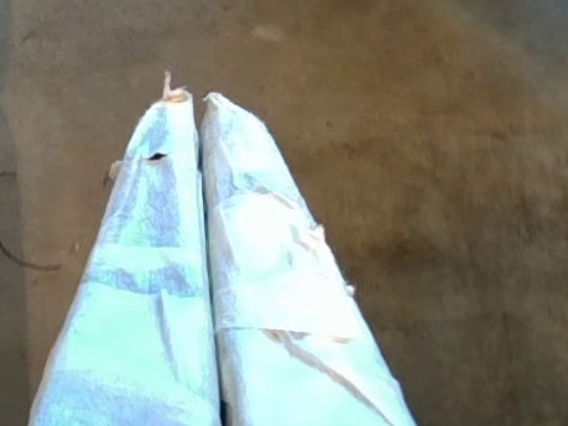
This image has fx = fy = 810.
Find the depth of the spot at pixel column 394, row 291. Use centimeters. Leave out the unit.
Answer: 71.2
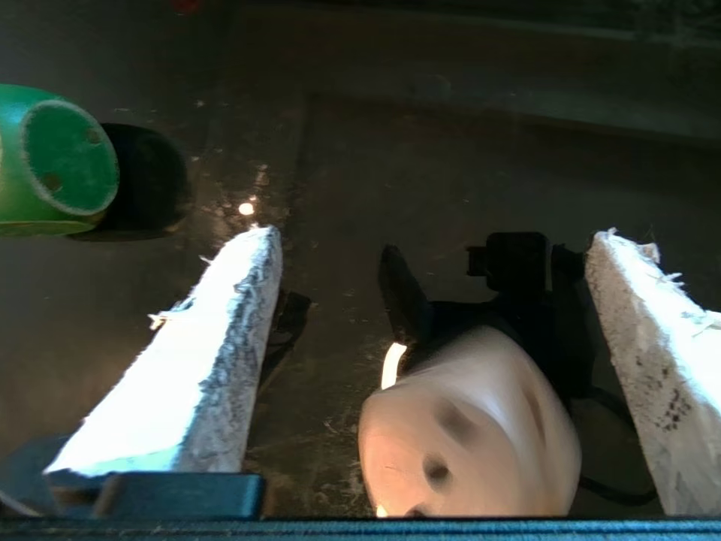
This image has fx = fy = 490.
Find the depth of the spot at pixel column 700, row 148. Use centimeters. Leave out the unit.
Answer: 16.3
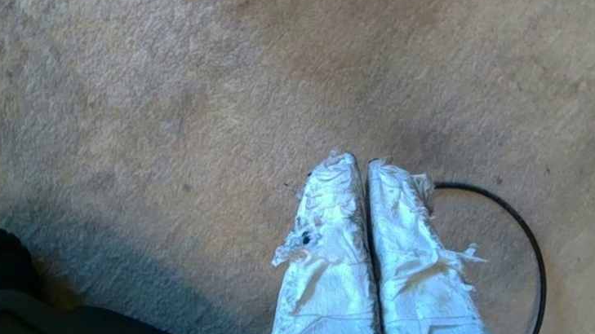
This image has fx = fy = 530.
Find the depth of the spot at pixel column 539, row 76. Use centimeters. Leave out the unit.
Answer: 47.6
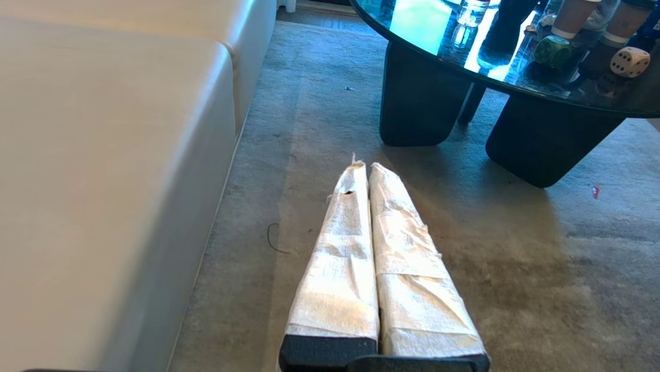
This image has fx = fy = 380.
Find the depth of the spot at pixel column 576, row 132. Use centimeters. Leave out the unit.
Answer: 104.9
